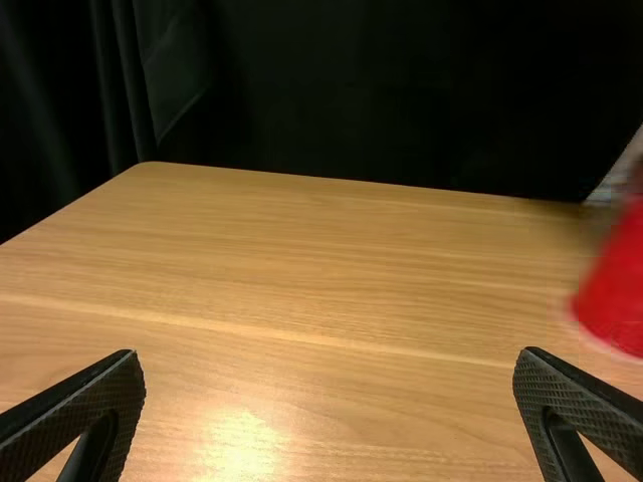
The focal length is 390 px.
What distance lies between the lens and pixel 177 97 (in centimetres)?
68.8

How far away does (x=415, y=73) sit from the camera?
0.64 metres

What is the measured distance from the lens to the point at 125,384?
74mm

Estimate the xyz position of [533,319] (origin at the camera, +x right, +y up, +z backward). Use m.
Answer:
(0.189, -0.073, -0.354)

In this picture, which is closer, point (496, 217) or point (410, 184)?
point (496, 217)

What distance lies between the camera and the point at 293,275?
0.40m

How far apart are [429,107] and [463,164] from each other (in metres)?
0.12

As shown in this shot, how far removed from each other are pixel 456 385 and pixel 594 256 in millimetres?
290

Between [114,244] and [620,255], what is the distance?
485mm

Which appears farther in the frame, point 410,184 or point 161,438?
point 410,184

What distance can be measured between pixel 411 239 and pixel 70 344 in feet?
1.16

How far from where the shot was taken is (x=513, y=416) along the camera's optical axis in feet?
0.87

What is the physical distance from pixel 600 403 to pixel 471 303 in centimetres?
32.3

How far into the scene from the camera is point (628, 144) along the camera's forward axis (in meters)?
0.62

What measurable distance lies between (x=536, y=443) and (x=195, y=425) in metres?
0.23

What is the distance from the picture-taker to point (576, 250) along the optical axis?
46.6 centimetres

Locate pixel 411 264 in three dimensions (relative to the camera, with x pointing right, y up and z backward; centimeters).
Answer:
(9.3, -2.7, -42.4)

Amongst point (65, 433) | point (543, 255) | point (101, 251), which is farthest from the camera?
point (543, 255)

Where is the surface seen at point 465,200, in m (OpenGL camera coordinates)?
(0.207, 0.057, -0.578)

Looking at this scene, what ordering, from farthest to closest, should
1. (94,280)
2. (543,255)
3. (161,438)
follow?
(543,255) > (94,280) > (161,438)

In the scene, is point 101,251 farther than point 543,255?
No

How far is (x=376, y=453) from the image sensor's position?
9.42 inches

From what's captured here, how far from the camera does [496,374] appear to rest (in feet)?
0.97
